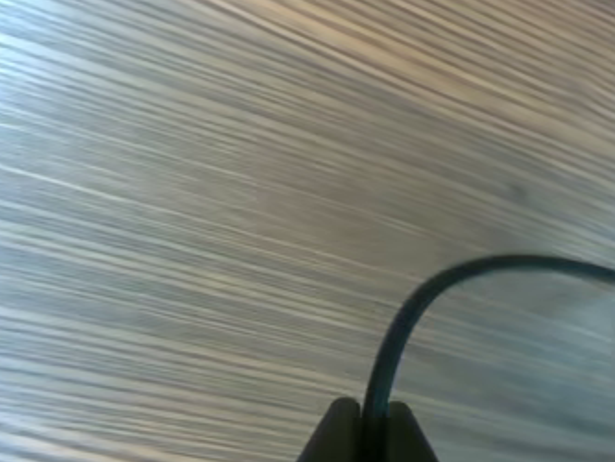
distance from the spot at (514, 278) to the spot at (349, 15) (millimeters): 94
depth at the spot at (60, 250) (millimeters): 164
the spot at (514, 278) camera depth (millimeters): 184
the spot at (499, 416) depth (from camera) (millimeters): 189
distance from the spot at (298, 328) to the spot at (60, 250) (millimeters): 67
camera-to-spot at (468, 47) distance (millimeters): 172
